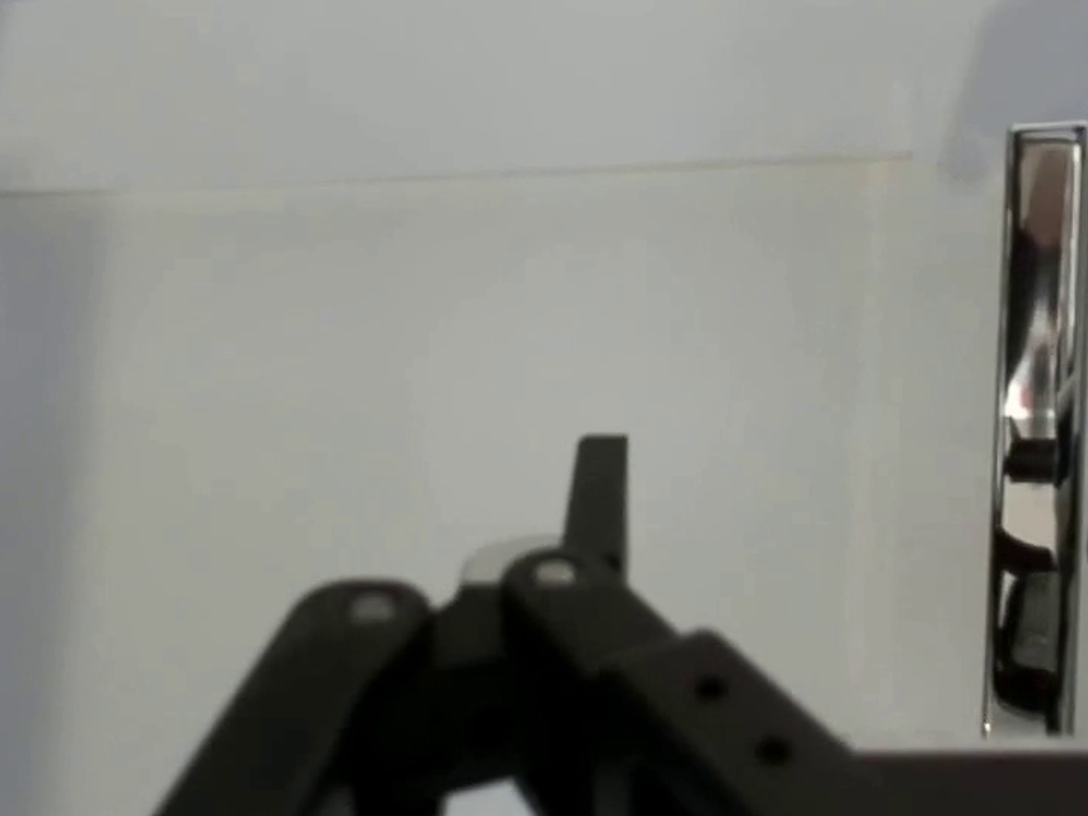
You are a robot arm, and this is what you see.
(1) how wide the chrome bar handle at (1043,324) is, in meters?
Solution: 0.014 m
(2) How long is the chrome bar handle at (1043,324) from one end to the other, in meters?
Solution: 0.096 m
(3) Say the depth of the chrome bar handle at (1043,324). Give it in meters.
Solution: 0.179 m
